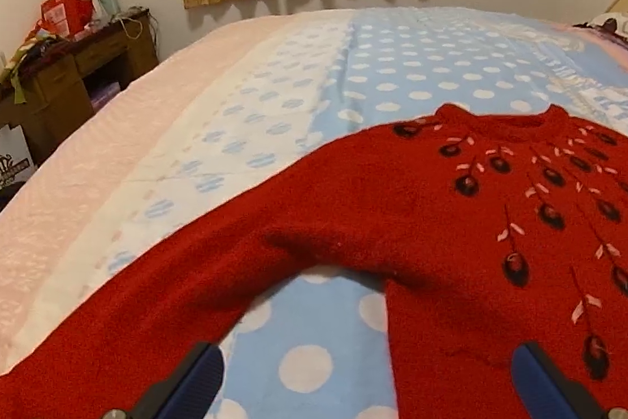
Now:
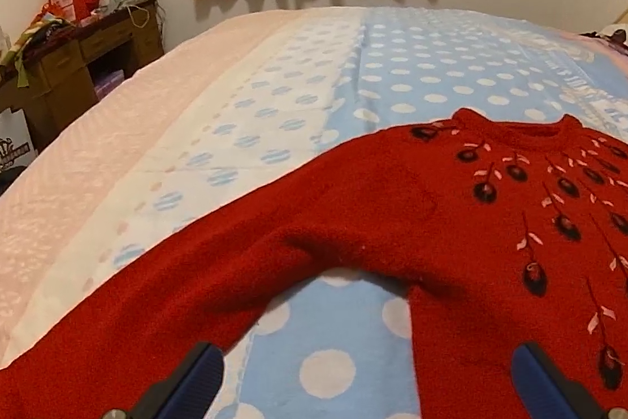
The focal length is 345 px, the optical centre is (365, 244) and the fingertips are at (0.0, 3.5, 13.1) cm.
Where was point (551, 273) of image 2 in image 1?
[534, 263]
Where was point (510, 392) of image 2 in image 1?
[499, 386]
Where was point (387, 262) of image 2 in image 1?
[365, 257]
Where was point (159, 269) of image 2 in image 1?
[150, 273]
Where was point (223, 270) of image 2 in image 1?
[209, 272]
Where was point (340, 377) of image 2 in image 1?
[318, 372]
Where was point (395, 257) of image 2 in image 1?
[373, 253]
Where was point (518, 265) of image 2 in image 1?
[499, 256]
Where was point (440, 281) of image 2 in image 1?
[417, 274]
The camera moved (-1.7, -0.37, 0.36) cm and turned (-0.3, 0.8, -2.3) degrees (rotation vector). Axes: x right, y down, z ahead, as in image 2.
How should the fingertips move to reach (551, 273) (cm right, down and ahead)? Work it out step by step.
In image 1: (534, 263)
Lens distortion: too large to triangulate
Estimated depth: about 21.2 cm
Right of the camera: about 12.8 cm
Down from the camera: about 2.0 cm
From the fingertips = (right, down, depth) - fingertips = (12.8, 2.0, 21.2) - (0.0, 3.5, 13.1) = (12.8, -1.5, 8.1) cm
Between the fingers? no
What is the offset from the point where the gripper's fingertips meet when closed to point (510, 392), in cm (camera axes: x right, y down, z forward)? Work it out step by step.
In image 1: (499, 386)
Lens distortion: too large to triangulate
Estimated depth: about 16.0 cm
Right of the camera: about 7.7 cm
Down from the camera: about 7.8 cm
From the fingertips = (right, down, depth) - fingertips = (7.7, 7.8, 16.0) - (0.0, 3.5, 13.1) = (7.7, 4.3, 2.9) cm
Between the fingers? no
